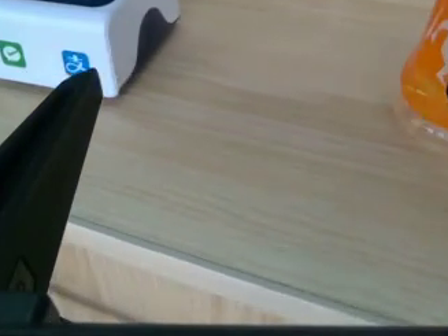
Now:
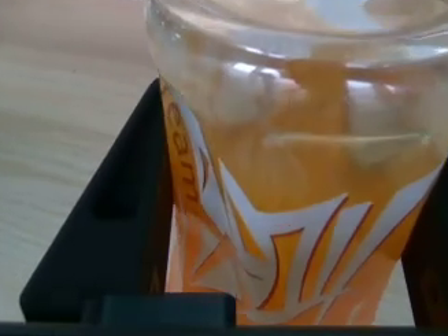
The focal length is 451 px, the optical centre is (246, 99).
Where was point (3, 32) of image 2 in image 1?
out of view
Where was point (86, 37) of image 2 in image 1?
out of view
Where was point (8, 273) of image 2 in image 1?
[256, 48]
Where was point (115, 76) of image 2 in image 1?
out of view
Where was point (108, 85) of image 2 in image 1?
out of view
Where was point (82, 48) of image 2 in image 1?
out of view
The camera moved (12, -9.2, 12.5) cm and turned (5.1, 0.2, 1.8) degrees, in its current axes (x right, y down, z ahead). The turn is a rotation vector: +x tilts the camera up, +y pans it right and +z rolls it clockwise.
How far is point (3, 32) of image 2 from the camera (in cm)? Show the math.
In image 1: out of view, so can't triangulate
Depth ~ 44.8 cm
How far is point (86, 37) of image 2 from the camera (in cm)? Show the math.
In image 1: out of view, so can't triangulate
Depth ~ 42.7 cm
